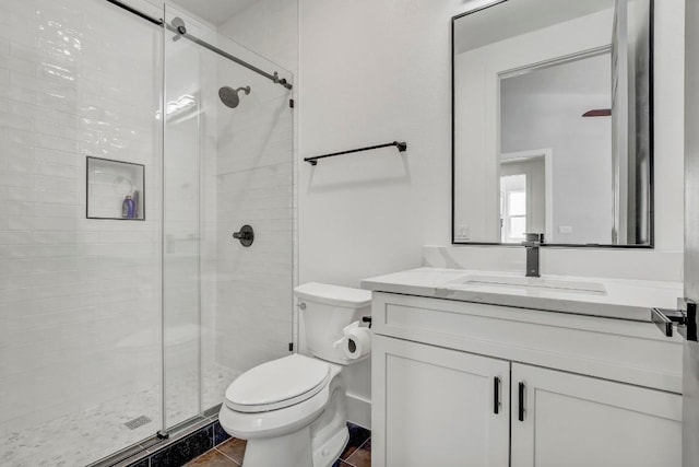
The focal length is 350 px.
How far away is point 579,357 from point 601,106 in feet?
3.10

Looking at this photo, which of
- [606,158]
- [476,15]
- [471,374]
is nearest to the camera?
[471,374]

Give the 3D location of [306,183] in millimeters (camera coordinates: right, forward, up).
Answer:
(-257, 2086, 299)

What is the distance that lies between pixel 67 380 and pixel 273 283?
3.88 feet

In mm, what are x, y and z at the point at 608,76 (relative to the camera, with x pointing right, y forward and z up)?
(950, 1283, 576)

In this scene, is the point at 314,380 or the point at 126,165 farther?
the point at 126,165

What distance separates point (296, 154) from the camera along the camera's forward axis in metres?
2.14

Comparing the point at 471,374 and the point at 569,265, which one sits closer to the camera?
the point at 471,374

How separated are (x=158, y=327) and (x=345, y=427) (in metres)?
1.37

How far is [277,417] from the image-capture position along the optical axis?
1.25 m

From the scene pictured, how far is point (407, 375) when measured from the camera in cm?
116

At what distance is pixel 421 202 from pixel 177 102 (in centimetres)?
134

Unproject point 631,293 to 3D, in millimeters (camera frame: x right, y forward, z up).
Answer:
(779, 966, -166)

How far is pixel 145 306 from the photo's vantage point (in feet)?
7.20

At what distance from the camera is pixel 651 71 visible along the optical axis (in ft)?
3.88

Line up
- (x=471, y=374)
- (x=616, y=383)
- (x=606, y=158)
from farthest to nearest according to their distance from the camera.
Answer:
(x=606, y=158)
(x=471, y=374)
(x=616, y=383)

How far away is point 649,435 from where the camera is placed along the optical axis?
32.2 inches

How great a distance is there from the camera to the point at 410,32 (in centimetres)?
170

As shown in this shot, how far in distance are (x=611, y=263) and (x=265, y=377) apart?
1.38 m

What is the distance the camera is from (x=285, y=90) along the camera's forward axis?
2.17 metres

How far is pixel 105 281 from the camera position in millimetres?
2035

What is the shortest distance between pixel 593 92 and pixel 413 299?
103 centimetres

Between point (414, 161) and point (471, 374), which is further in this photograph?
point (414, 161)
